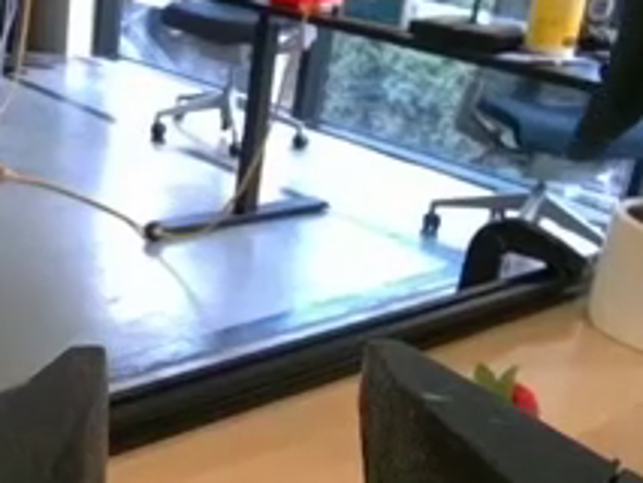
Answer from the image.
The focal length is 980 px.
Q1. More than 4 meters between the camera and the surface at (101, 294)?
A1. No.

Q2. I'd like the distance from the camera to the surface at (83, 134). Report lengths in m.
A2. 3.81 meters.

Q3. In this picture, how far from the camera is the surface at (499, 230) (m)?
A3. 0.72 meters.

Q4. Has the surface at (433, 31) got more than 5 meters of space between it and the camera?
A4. No.

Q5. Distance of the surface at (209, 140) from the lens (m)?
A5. 3.87 meters.

